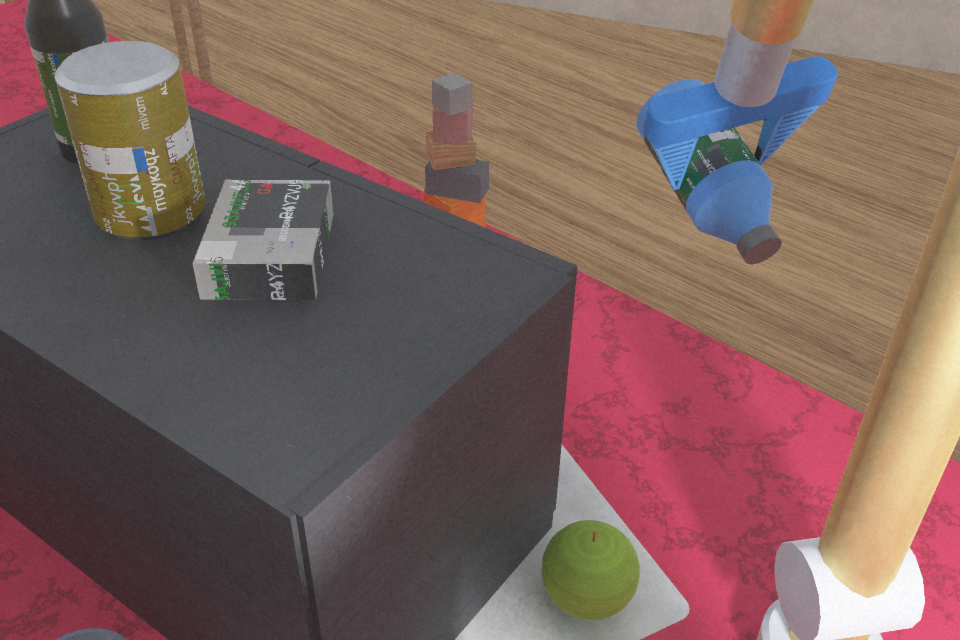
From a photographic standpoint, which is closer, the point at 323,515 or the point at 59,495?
the point at 323,515

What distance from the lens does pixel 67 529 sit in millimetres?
703

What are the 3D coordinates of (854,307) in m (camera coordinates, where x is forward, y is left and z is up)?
(2.011, -0.766, 0.026)

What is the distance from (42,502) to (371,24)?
8.732 ft

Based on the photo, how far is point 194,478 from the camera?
515 mm

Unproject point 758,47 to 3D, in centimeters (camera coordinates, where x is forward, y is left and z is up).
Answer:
(63.1, -17.9, 17.5)

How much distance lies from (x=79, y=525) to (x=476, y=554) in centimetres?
27.6

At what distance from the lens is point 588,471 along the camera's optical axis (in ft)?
2.693

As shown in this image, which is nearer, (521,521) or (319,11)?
(521,521)

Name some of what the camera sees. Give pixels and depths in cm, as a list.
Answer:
- bottle [724, 188]: 72.5 cm
- cube [452, 127]: 101.7 cm

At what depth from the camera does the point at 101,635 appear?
23.34 inches

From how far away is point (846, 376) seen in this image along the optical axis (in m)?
1.845

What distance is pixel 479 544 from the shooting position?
0.664 m

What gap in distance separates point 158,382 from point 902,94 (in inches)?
106.94

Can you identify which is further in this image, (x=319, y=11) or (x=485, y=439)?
(x=319, y=11)

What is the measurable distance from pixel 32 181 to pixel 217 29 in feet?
8.441

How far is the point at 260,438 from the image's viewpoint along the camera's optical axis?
0.510 meters

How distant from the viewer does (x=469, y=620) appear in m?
0.704
